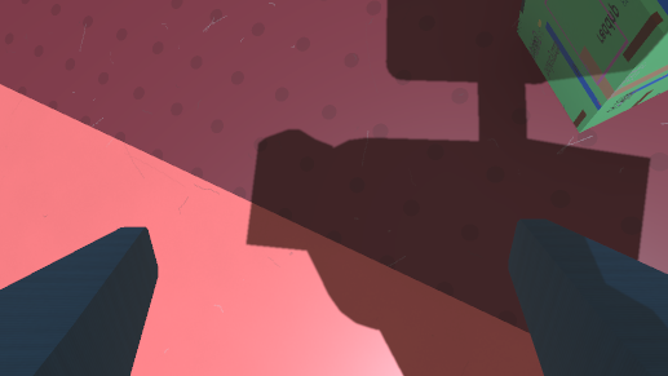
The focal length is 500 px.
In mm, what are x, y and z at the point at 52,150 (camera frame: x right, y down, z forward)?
(-134, -18, 235)

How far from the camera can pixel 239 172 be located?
0.674 feet

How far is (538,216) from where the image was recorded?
0.566 feet

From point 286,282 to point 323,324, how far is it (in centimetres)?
2.2

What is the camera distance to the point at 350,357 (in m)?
0.185

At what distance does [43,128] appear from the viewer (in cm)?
23.8

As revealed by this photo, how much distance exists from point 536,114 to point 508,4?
4.2 cm

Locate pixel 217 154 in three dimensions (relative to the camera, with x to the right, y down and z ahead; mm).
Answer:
(-49, -14, 209)

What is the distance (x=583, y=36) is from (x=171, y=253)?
0.168m

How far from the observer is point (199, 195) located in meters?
0.210

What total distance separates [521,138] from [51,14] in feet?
0.742

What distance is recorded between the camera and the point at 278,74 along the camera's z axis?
20.6 centimetres

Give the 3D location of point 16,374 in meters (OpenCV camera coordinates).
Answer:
(-0.038, 0.022, 0.059)

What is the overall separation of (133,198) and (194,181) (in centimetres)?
3.1

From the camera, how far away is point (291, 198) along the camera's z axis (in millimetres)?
198

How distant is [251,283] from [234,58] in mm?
94

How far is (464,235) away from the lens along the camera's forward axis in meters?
0.178

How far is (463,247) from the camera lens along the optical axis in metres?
0.178
